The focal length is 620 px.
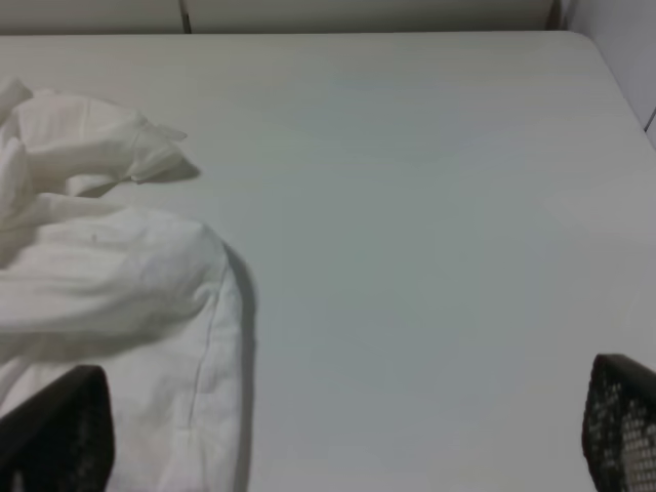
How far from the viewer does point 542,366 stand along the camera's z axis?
0.414 meters

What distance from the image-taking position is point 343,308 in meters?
0.441

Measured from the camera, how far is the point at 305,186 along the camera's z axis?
1.707 ft

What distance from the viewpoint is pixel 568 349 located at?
1.389 feet

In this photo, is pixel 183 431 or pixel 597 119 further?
pixel 597 119

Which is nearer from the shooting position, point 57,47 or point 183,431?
point 183,431

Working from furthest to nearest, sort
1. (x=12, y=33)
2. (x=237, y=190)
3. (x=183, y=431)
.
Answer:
(x=12, y=33) > (x=237, y=190) > (x=183, y=431)

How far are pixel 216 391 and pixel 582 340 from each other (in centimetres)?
24.7

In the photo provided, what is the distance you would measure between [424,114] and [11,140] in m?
0.349

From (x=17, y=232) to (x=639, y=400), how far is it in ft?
1.525

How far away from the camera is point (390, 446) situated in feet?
1.234

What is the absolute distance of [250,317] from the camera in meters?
0.433

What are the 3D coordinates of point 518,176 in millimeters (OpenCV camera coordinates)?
(160, -59, 534)

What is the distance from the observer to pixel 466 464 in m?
0.370

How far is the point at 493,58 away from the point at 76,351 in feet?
1.592

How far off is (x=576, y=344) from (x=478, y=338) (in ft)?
0.216

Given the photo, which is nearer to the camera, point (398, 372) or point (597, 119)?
point (398, 372)

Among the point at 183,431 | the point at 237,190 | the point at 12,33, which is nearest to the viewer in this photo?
the point at 183,431

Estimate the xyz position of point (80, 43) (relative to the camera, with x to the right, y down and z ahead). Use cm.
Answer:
(-25.5, -20.7, 64.5)

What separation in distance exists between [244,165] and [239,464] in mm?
259

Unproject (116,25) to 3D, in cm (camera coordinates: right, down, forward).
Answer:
(-22.5, -23.3, 66.5)

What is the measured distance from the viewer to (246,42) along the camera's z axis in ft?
2.148

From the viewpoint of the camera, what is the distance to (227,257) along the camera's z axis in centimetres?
44.0
